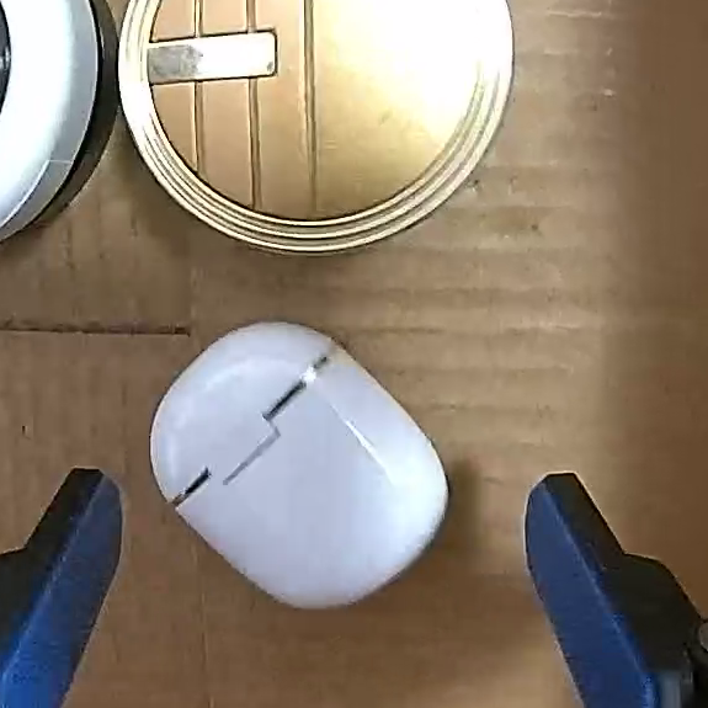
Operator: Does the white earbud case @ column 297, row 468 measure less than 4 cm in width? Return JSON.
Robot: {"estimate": false}
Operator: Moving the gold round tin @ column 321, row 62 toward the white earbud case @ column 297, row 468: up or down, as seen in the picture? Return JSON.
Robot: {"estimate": "down"}
